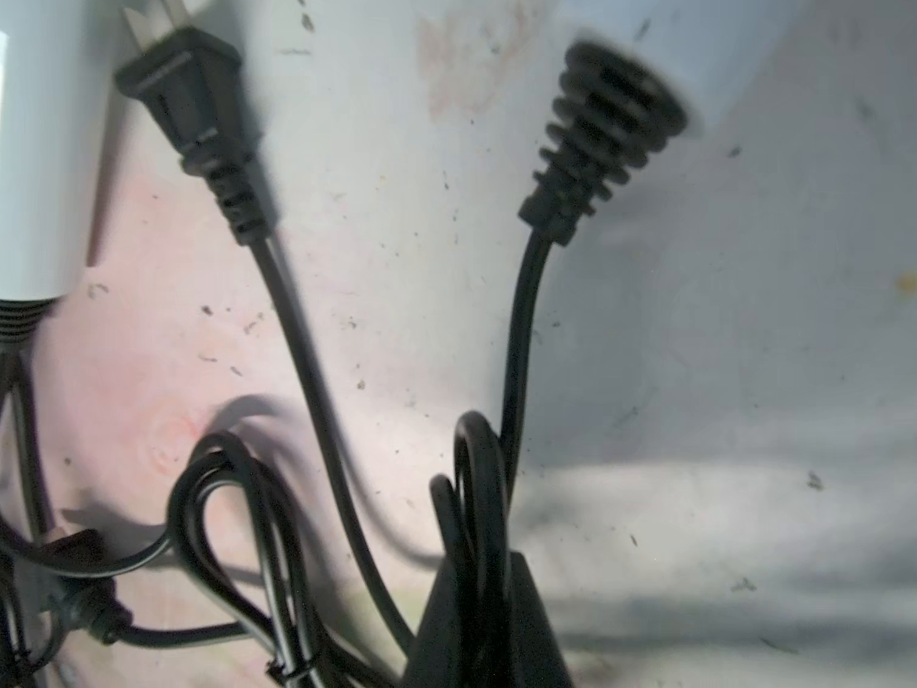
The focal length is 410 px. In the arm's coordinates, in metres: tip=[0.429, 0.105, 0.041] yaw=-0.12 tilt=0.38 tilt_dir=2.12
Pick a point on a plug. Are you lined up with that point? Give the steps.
Plug: pixel (181, 76)
Spot straight below the gripper: (492, 505)
Offset right in the picture ~ -0.074 m
Offset up in the picture ~ 0.106 m
Picture right, in the arm's axes = (cos(yaw), sin(yaw)) = (cos(-0.12), sin(-0.12)) = (0.993, -0.120)
Picture up, in the arm's axes = (-sin(yaw), cos(yaw)) = (0.120, 0.993)
Move = offset right * picture right + offset up * picture up = -0.074 * (0.993, -0.120) + 0.106 * (0.120, 0.993) = (-0.061, 0.114) m
Goal = tip + move = (0.429, 0.105) + (-0.061, 0.114) = (0.368, 0.219) m
Distance to move = sqrt((-0.061)**2 + 0.114**2) = 0.129 m
Lined up (within 0.02 m)? 0.129 >= 0.02, so no
